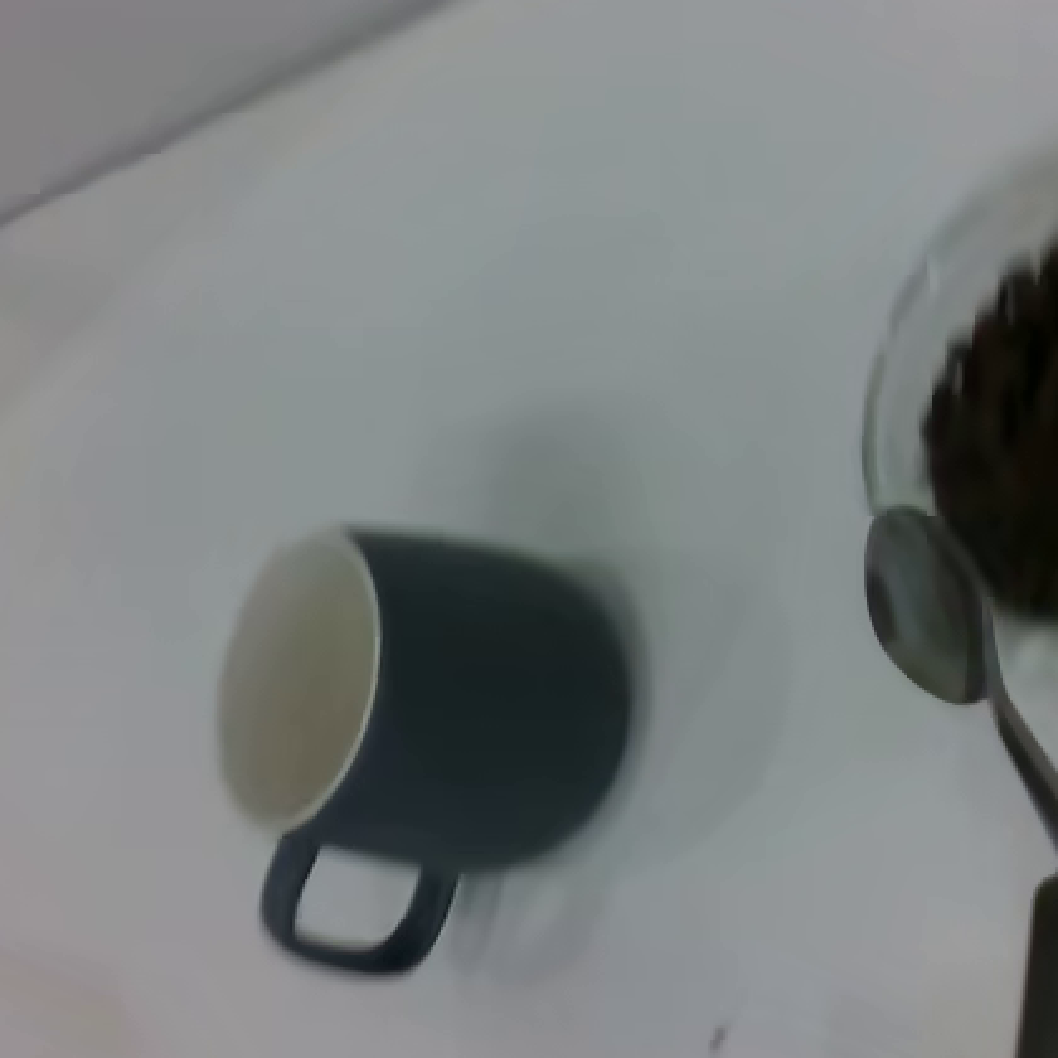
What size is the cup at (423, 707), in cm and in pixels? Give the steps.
Actual size ≈ 12.9 cm
Opposite edges: (388, 973), (446, 541)
Size in pixels = √((446 - 388)² + (973 - 541)²) = 436 px
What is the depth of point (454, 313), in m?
0.536
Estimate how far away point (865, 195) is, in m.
0.408
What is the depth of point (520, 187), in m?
0.522
